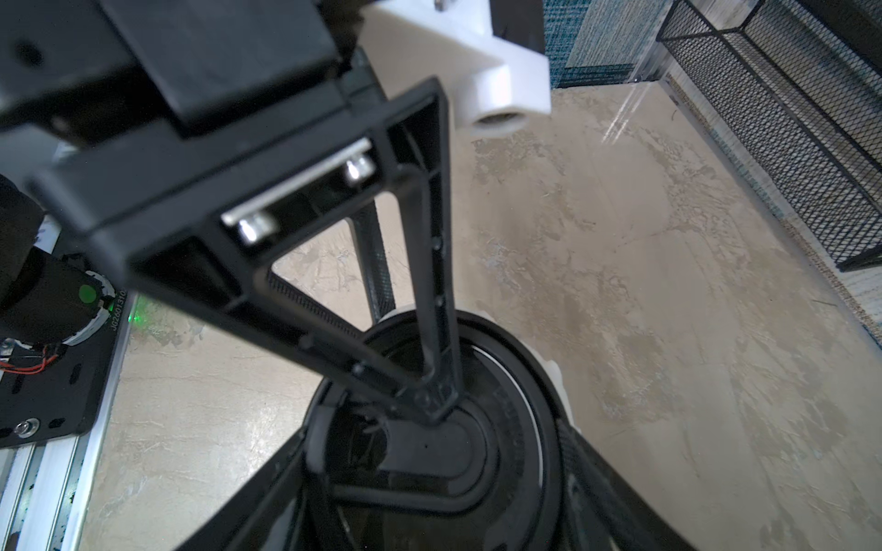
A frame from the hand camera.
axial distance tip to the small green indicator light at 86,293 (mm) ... 162
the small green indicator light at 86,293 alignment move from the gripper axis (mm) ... left: 299, down: 44
